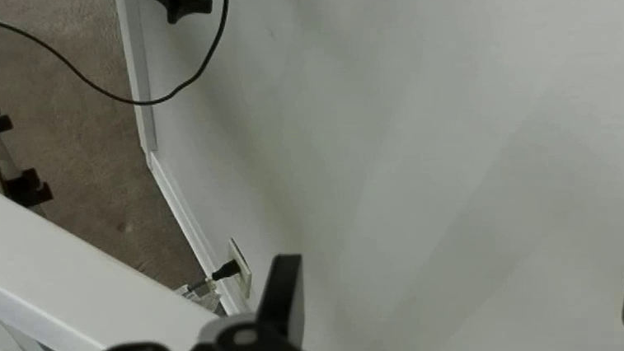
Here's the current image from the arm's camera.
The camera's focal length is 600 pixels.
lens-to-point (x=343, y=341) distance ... 30.8 inches
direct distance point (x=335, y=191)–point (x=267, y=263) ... 14.9 inches
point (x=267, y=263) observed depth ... 38.1 inches
